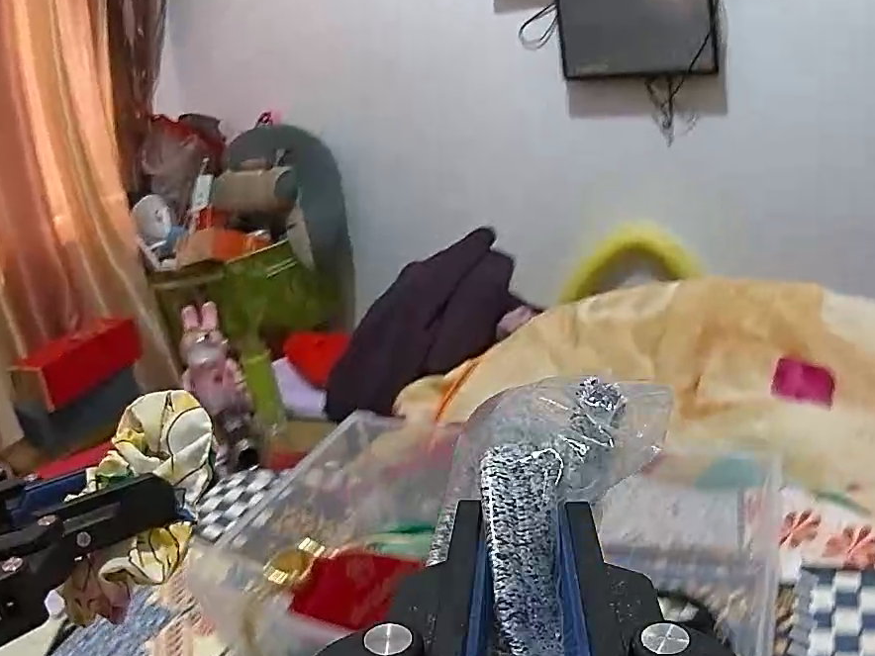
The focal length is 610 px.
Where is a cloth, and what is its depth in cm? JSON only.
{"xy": [441, 310], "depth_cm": 100.3}
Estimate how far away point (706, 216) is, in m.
1.505
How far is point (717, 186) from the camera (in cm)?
146.1
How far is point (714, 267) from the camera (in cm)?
155.6
